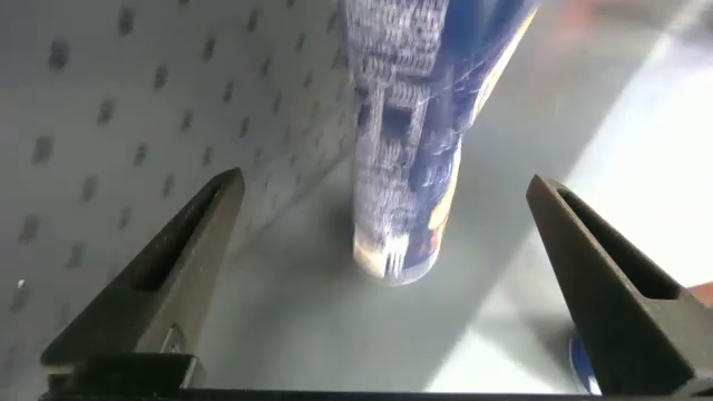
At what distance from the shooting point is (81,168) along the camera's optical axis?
0.144 m

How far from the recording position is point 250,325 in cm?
23.0

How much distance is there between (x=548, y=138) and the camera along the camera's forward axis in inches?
12.44

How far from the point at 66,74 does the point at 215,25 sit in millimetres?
59

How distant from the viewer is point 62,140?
5.23 inches

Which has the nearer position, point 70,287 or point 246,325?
point 70,287

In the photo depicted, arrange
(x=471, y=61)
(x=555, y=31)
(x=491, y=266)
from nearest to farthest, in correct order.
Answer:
(x=471, y=61), (x=491, y=266), (x=555, y=31)

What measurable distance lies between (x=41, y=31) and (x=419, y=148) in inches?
4.95

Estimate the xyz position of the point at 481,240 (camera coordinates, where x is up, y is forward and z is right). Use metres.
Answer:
(-0.025, 0.263, 0.091)

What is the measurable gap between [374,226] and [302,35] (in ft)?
0.358

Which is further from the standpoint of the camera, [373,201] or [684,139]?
[684,139]

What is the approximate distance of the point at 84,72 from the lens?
0.413 feet

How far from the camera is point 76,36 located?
118 mm

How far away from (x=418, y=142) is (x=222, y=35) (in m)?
0.101

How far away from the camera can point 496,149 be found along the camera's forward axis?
30.8 centimetres

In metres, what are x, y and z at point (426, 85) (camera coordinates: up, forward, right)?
(0.036, 0.108, 0.021)

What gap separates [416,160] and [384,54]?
4.5cm

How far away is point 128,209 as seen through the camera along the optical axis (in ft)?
0.565

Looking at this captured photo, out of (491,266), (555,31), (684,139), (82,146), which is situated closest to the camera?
(82,146)

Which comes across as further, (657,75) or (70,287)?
(657,75)

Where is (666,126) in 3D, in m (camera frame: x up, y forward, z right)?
(0.072, 0.326, 0.281)

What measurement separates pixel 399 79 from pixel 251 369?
189mm

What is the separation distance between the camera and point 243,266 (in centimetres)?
25.2
